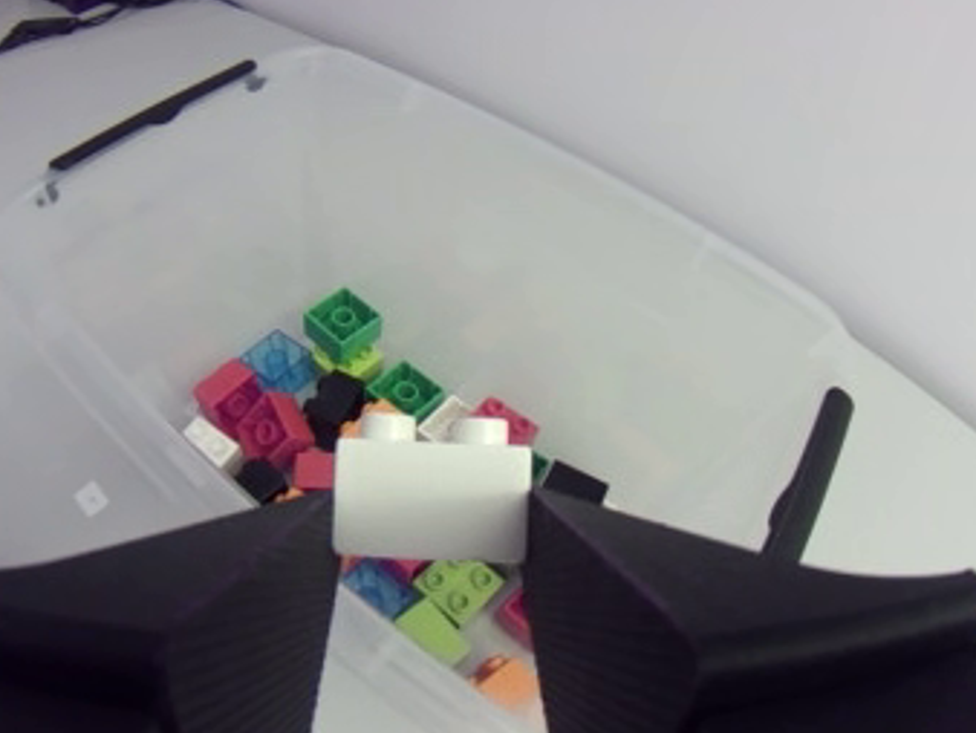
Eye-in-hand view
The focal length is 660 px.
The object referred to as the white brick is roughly 3.0 cm long.
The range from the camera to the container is 25.0 cm.
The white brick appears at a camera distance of 10.1 cm.
